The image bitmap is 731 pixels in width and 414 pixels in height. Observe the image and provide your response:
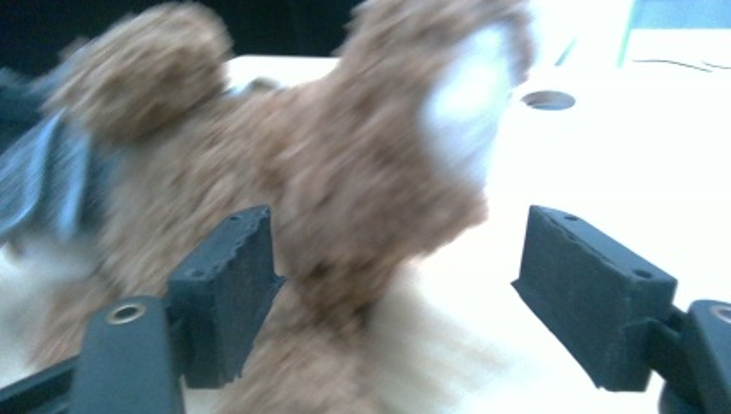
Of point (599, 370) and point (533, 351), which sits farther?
point (533, 351)

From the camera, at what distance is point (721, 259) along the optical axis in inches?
7.68

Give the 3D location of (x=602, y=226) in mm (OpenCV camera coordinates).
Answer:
(144, 12, 226)

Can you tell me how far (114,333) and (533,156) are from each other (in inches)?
11.73

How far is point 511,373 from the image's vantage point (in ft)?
0.548

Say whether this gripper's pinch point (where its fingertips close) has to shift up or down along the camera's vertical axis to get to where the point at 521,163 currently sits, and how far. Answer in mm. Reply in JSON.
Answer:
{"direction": "up", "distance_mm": 40}

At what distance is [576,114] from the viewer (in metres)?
0.332

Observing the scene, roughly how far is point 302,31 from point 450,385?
1549 mm

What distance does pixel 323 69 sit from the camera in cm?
54.1

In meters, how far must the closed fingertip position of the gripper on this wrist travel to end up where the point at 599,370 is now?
0.060

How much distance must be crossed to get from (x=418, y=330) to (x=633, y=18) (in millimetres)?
1734

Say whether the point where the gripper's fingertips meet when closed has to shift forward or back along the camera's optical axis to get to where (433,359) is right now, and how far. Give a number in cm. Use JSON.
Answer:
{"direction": "forward", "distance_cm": 6.5}

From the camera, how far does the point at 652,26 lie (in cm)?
137.5

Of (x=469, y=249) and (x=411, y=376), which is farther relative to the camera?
(x=469, y=249)

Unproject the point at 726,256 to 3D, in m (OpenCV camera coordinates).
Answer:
(0.190, 0.026, 0.196)

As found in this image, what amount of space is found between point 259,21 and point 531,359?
62.18 inches

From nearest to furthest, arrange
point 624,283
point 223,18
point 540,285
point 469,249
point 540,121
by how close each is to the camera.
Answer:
point 624,283
point 540,285
point 469,249
point 540,121
point 223,18

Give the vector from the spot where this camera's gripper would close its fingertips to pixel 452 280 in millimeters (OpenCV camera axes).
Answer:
(41, 35, 100)

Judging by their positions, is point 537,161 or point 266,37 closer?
point 537,161

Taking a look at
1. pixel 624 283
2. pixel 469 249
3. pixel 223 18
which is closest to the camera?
pixel 624 283

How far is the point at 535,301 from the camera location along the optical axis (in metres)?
0.096

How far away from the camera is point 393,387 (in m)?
0.170

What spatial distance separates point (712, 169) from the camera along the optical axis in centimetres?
24.9

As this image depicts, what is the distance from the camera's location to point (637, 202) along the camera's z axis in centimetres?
23.6

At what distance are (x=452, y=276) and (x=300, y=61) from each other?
19.40 inches

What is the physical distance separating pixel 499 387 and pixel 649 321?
0.112 m

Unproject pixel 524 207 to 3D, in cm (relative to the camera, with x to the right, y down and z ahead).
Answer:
(10.7, 0.1, 25.0)
